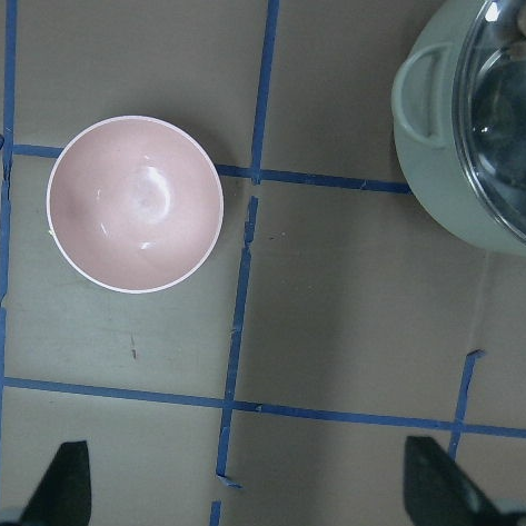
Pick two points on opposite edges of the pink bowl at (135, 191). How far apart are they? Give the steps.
True span ≈ 15.1 cm
Opposite edges: (135, 116), (135, 293)
Apparent span = 293 − 116 = 177 px
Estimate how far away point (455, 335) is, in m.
0.518
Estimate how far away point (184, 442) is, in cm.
54.3
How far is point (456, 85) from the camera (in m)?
0.353
